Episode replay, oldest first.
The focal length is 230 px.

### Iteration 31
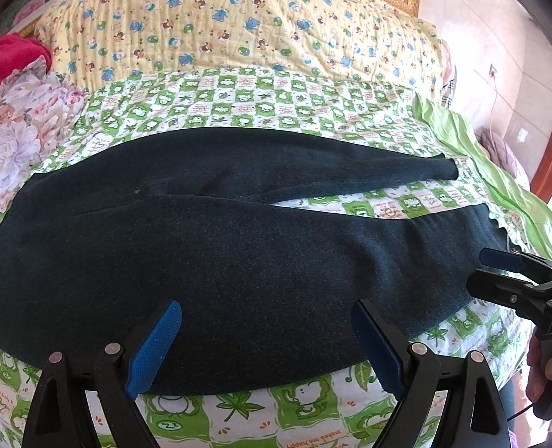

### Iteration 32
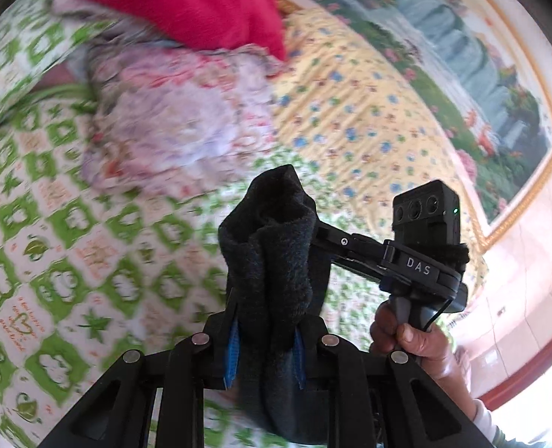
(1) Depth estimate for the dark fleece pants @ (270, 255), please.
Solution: 9.0 cm
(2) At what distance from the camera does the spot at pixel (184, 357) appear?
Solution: 6.5 cm
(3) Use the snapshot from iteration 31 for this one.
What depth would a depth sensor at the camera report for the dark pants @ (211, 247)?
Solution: 16.7 cm
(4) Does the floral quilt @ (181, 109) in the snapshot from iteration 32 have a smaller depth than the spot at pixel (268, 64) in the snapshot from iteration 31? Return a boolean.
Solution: true
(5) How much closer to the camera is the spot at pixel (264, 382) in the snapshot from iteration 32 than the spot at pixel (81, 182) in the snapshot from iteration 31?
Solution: 9.5 cm
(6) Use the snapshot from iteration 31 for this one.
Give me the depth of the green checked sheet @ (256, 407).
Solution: 10.2 cm
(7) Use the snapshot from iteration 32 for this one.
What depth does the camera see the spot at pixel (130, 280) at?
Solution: 16.2 cm
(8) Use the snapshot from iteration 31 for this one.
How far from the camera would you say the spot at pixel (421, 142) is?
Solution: 43.4 cm
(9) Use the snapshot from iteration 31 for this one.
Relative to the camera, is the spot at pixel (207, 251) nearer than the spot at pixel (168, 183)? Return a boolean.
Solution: true
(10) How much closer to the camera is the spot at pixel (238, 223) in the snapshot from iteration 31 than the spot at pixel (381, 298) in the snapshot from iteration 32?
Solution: 39.2 cm
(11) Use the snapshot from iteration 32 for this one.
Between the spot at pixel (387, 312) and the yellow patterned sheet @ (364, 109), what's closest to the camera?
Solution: the spot at pixel (387, 312)
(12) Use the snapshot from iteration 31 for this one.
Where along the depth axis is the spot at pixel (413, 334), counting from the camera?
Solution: 13.9 cm
